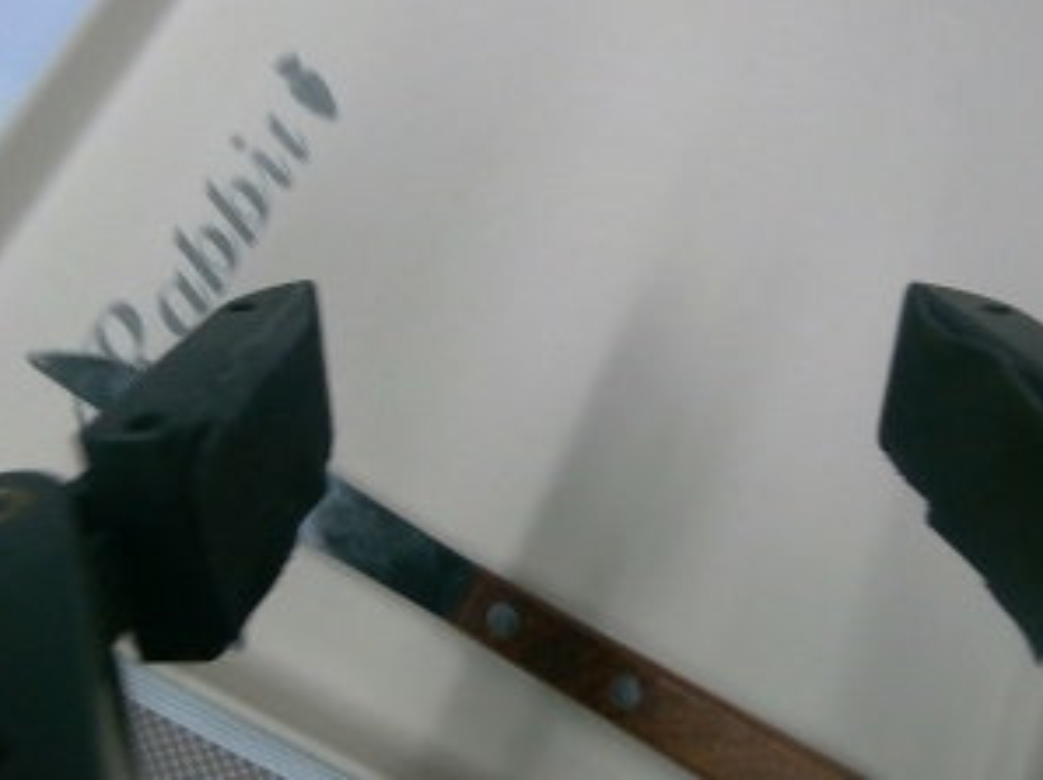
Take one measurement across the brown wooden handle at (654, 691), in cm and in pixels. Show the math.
Real span ≈ 1.4 cm
Endpoints: (633, 731), (667, 670)
Span in the image = √((667 - 633)² + (731 - 670)²) = 70 px
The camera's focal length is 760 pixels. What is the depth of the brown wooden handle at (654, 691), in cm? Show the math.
Depth = focal length · real span / span in the image = 760 · 1.4 / 70 = 15.2 cm
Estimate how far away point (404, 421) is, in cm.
16.7
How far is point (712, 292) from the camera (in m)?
0.18
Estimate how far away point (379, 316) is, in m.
0.17
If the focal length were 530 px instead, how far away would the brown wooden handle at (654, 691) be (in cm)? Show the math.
Depth = focal length · real span / span in the image = 530 · 1.4 / 70 = 10.6 cm
